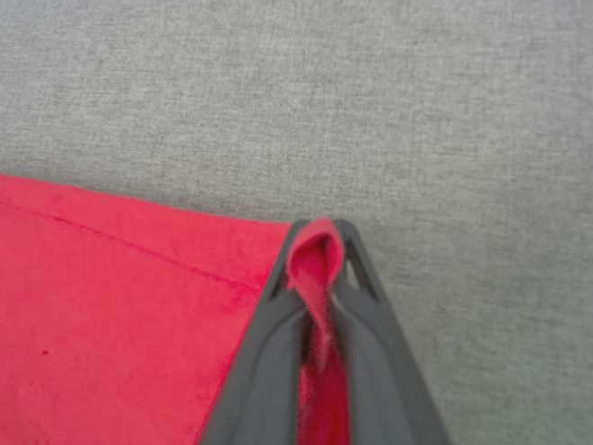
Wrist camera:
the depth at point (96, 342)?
I'd say 15.6 cm.
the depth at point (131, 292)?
I'd say 15.4 cm.
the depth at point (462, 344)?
I'd say 13.5 cm.
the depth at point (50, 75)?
I'd say 20.3 cm.
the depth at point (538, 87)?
I'd say 14.5 cm.
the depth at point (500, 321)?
I'd say 13.4 cm.
